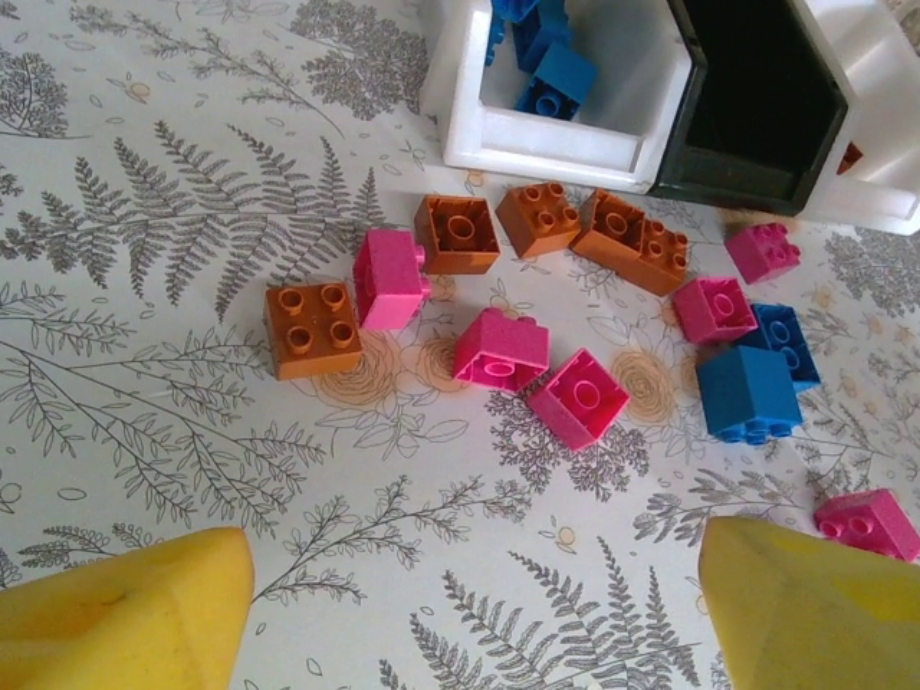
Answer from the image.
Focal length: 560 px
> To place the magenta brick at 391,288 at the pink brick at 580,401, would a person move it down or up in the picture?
down
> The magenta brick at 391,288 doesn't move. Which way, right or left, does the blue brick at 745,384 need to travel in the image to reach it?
left
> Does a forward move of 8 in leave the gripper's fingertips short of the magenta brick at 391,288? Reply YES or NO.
NO
